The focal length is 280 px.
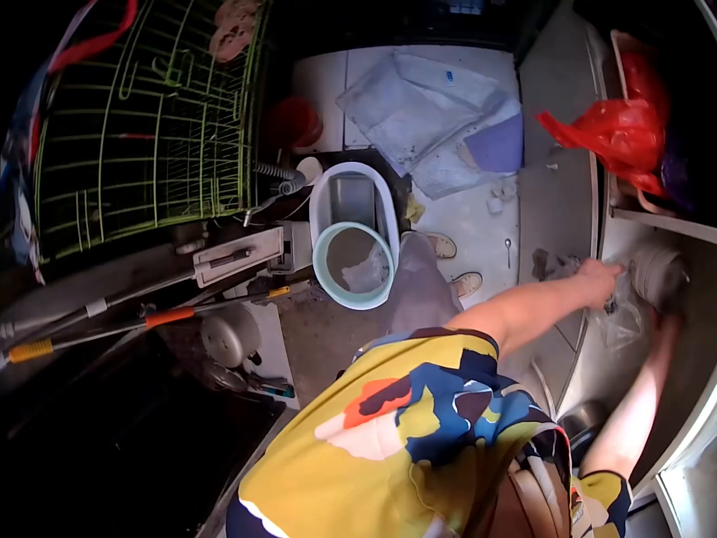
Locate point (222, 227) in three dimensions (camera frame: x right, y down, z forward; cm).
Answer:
(-49.3, -14.8, 89.8)

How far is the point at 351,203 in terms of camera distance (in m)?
1.14

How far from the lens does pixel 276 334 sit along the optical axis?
1.40m

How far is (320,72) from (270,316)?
4.170ft

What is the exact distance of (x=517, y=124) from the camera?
0.88 metres

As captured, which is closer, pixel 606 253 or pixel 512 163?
pixel 606 253

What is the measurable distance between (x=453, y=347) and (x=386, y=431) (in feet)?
0.35

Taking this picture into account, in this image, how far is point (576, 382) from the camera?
0.46 meters

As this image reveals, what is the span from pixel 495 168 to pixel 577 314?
0.74m

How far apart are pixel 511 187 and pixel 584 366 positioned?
0.76 m

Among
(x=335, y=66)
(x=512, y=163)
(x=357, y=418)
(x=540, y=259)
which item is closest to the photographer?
(x=357, y=418)

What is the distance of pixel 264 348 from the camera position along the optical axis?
145.2 cm

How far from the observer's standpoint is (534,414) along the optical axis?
0.18 meters

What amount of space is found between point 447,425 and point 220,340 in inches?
53.78

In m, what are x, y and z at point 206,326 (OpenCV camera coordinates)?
(-0.826, 0.291, 1.296)

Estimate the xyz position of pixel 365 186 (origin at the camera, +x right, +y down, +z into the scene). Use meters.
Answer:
(0.020, -0.327, 1.068)

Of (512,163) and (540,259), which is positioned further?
(512,163)

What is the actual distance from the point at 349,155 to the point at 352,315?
0.76 meters

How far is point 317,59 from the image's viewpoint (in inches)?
43.89

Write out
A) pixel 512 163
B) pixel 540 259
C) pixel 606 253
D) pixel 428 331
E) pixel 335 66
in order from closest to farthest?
pixel 428 331
pixel 606 253
pixel 540 259
pixel 512 163
pixel 335 66

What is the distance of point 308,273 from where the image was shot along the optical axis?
1.22m

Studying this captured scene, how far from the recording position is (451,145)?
1035 mm
